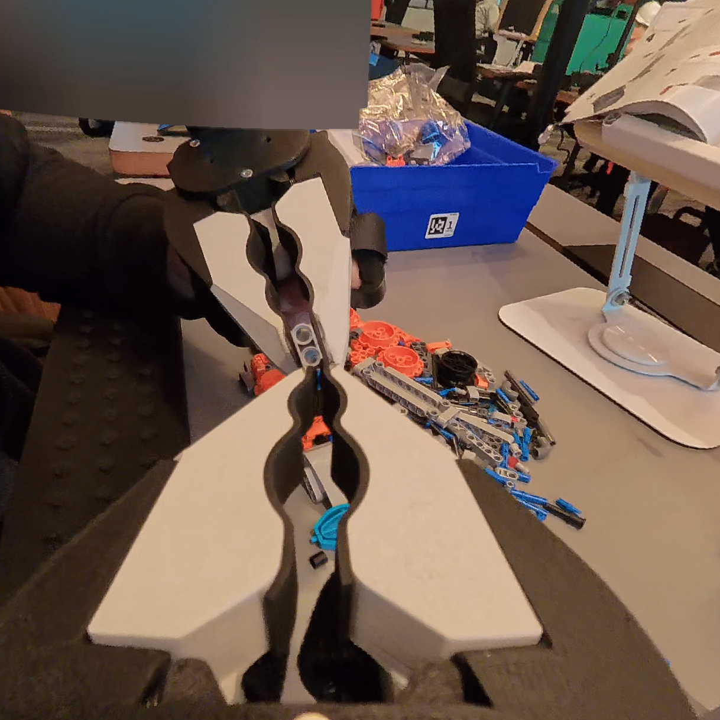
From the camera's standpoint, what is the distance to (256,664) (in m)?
0.206

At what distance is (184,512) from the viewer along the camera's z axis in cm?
7.7

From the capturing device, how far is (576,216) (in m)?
0.824

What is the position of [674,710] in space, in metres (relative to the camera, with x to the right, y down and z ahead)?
(0.037, 0.042, 0.055)

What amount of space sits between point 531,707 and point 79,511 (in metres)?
0.256

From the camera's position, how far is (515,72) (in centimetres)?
268.8

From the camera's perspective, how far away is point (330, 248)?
20.9 centimetres

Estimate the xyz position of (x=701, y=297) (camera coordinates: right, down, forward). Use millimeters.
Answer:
(400, -67, 628)

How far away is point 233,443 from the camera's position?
95 mm

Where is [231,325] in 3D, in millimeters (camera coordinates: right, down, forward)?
(-74, -17, 261)

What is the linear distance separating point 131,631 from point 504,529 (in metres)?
0.059

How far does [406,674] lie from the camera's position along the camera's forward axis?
2.62 inches

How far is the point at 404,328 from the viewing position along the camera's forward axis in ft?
1.573

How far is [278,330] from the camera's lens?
7.39 inches
